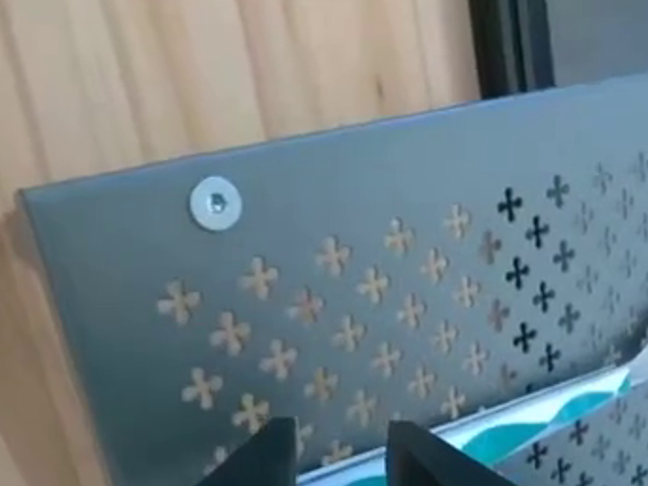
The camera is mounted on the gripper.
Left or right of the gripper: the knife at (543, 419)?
right
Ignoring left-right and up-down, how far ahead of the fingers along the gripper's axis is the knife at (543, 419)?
about 3.1 cm
